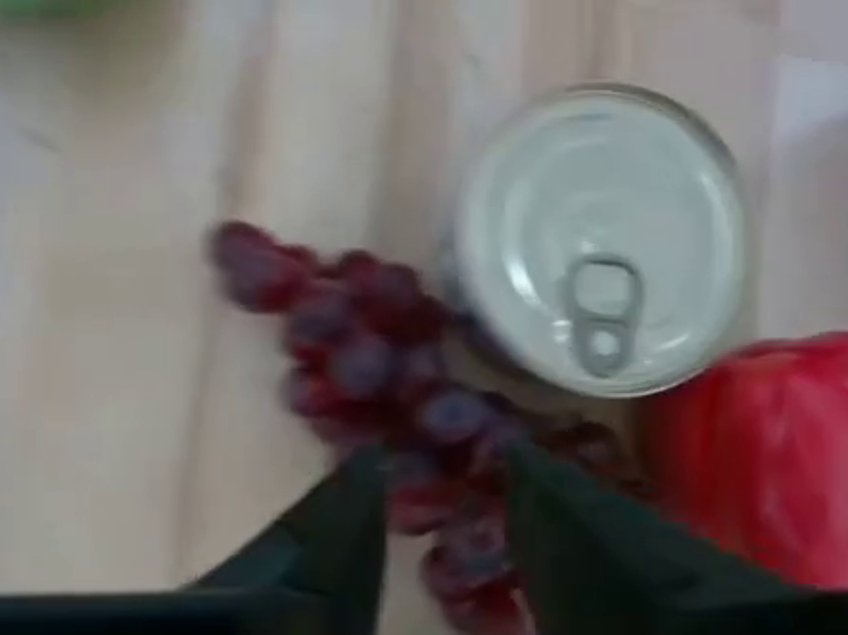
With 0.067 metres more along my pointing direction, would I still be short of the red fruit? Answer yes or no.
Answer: No.
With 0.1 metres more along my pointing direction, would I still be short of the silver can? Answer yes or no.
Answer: No.
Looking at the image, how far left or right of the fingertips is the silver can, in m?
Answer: 0.047 metres right.
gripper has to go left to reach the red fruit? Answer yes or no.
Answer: No.
